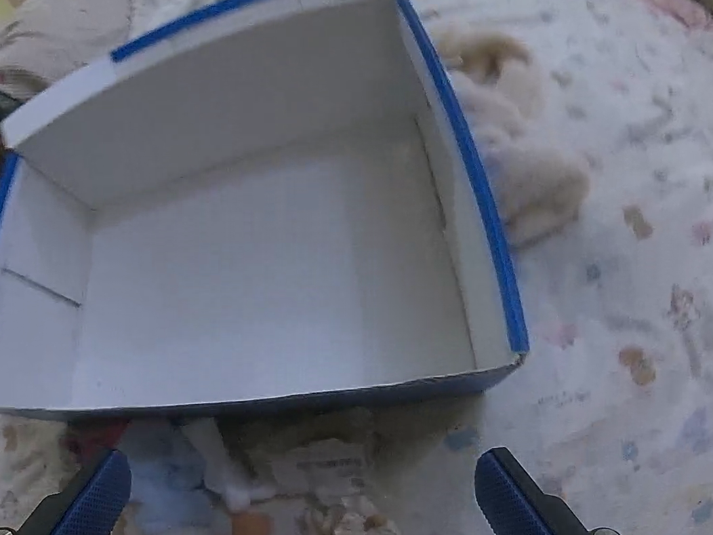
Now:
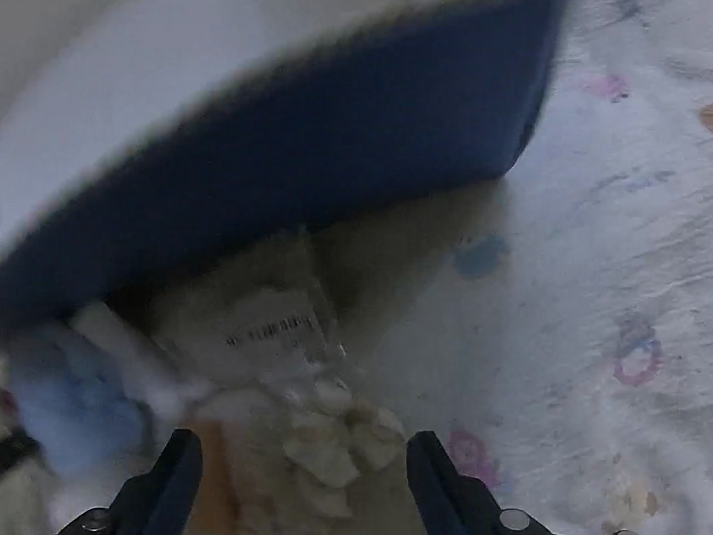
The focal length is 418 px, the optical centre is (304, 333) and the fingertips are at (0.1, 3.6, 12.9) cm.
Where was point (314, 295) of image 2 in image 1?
[365, 448]
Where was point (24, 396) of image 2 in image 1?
[129, 467]
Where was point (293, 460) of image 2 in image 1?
out of view
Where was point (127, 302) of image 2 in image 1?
[227, 422]
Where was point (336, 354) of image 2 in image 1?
[368, 484]
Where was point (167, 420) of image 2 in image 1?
[234, 509]
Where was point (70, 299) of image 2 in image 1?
[187, 412]
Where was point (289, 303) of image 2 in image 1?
[348, 450]
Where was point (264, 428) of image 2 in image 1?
[307, 523]
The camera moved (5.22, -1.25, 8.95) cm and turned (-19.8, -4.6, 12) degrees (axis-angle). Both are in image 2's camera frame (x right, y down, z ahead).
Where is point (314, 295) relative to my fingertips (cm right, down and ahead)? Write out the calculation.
In image 1: (365, 448)
Lens distortion: small
With the camera's turn undone = (365, 448) rotated by (19.8, 4.6, -12) degrees = (405, 284)
Disparity in x = 405 - 314 = 91 px
Pixels from centre = 405 - 304 = 101 px
Depth = (focal length * move right - pixels from centre * move ahead) / disparity = (418 * 5.22 - 101 * 8.95) / 91 = (2181.96 - 903.95) / 91 = 1278.01 / 91 = 14.0 cm
Right of the camera = (x - centre x) * depth / focal length = (314 - 304) * 14.0 / 418 = 0.3 cm
Down from the camera = (y - centre y) * depth / focal length = (295 - 333) * 14.0 / 418 = -1.3 cm
From the fingertips = (right, down, depth) - fingertips = (0.3, -1.3, 14.0) - (0.1, 3.6, 12.9) = (0.2, -4.9, 1.1) cm
Would the fingertips close on that exact spot? no
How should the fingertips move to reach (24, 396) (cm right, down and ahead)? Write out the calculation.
In image 1: (129, 467)
Lens distortion: too large to triangulate
Depth by eye ~ 15.6 cm
Right of the camera ~ -12.6 cm
Down from the camera ~ 2.8 cm
From the fingertips = (right, down, depth) - fingertips = (-12.6, 2.8, 15.6) - (0.1, 3.6, 12.9) = (-12.7, -0.8, 2.7) cm
Would the fingertips close on that exact spot? no
